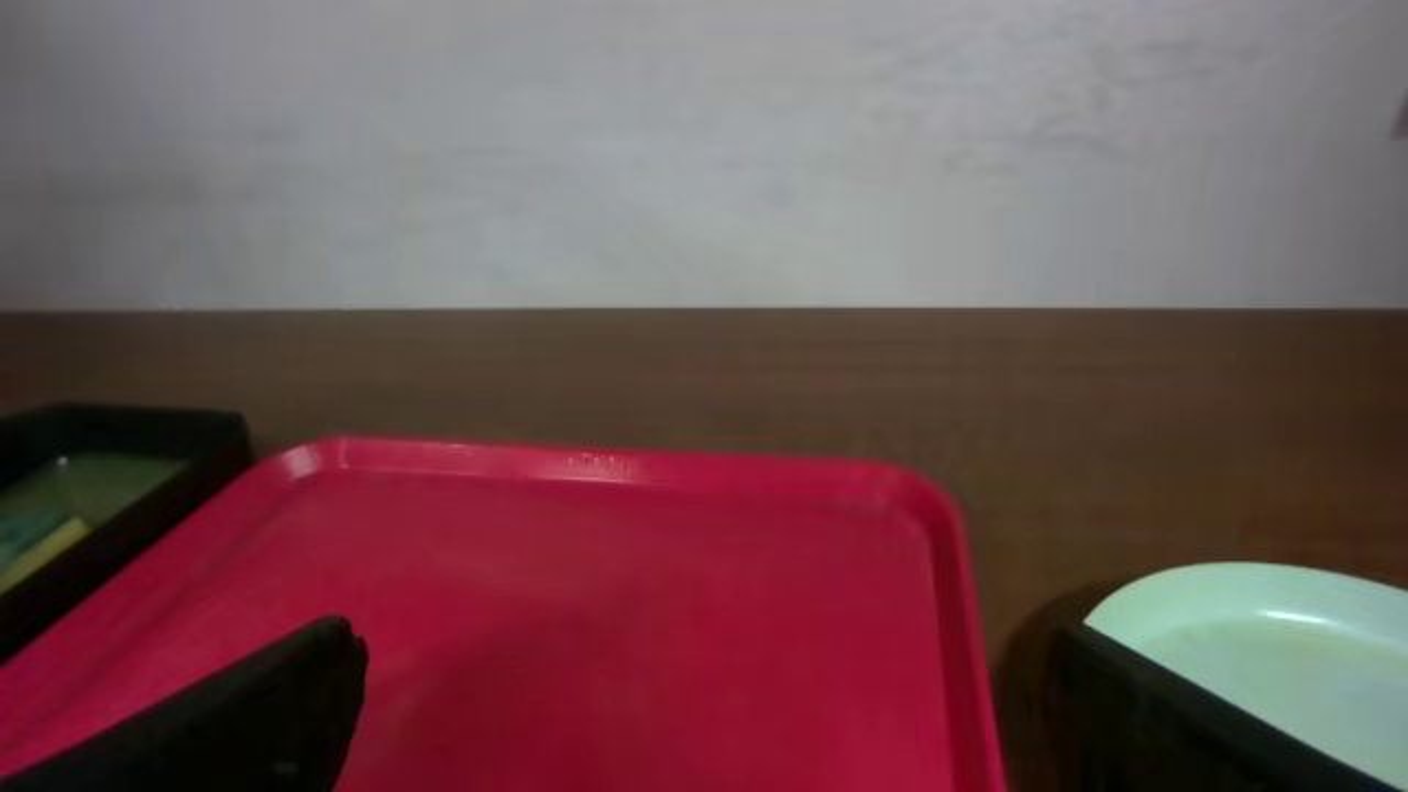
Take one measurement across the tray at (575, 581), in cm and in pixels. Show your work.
Physical size ≈ 41.1 cm
Edges: (67, 614), (977, 614)
Apparent size = 977 - 67 = 910 px
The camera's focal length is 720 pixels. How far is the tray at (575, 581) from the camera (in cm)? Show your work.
Depth = focal length · physical size / apparent size = 720 · 41.1 / 910 = 32.5 cm
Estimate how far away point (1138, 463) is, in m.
0.40
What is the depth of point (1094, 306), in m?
0.58
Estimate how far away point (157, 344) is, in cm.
68.1
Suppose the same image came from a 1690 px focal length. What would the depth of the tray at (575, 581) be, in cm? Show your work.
Depth = focal length · physical size / apparent size = 1690 · 41.1 / 910 = 76.3 cm
